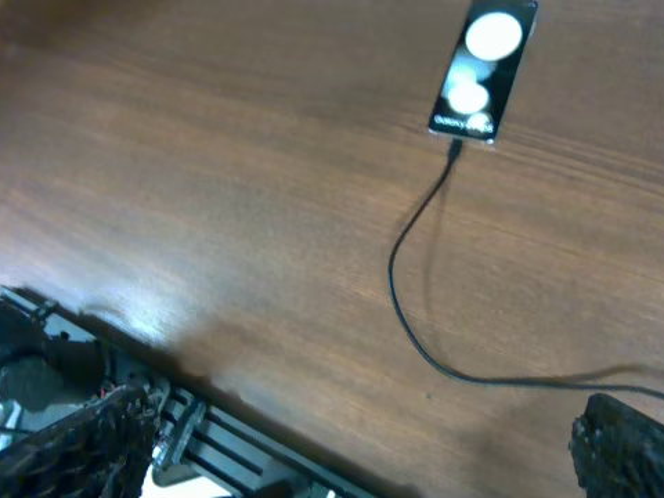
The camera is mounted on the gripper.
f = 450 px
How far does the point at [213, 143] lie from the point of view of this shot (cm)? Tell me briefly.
In this image, the depth of the point at [213, 143] is roughly 56 cm.
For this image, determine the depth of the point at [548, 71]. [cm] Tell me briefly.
From the lens, the point at [548, 71] is about 43 cm away.
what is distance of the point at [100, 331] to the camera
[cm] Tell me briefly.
In camera coordinates, the point at [100, 331] has a depth of 54 cm.
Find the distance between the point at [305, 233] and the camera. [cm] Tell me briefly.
Seen from the camera, the point at [305, 233] lies at a depth of 48 cm.
